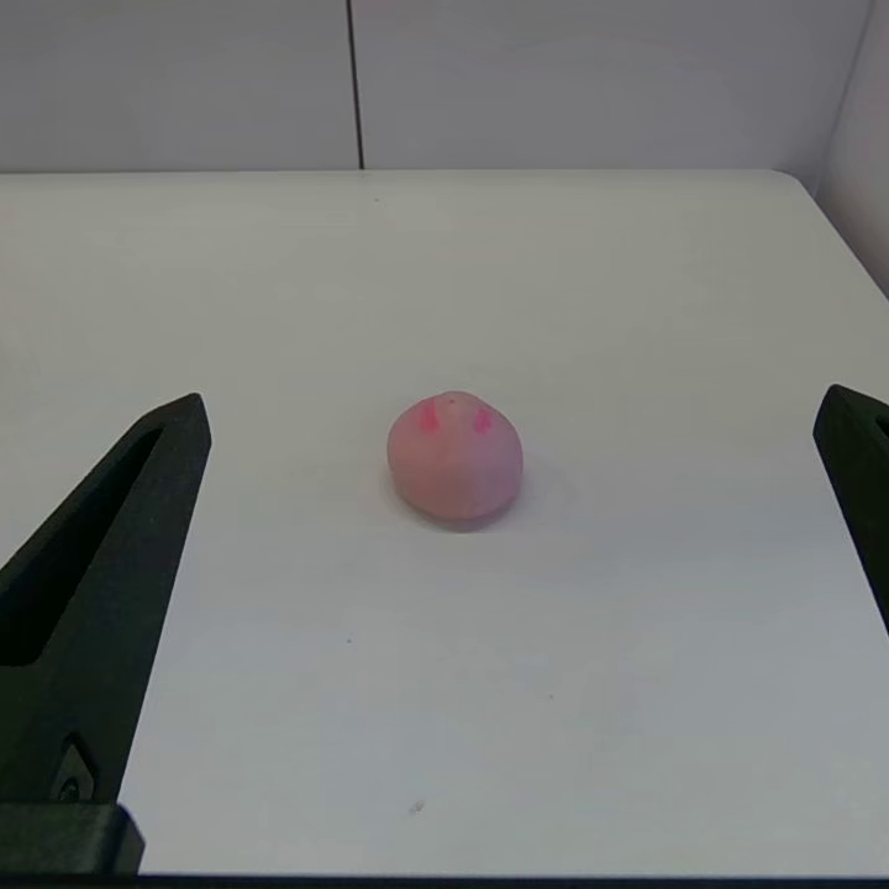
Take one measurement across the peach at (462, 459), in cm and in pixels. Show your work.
Physical size ≈ 5.9 cm
Endpoints: (392, 477), (521, 445)
Size in the image = √((521 - 392)² + (477 - 445)²) = 133 px
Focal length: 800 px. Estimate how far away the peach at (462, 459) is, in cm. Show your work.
Distance from the camera = focal length · physical size / size in the image = 800 · 5.9 / 133 = 35.5 cm
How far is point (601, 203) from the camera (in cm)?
62.5
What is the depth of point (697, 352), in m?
0.466
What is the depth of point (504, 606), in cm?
32.9
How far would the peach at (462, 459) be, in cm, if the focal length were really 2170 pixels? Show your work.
Distance from the camera = focal length · physical size / size in the image = 2170 · 5.9 / 133 = 96.3 cm
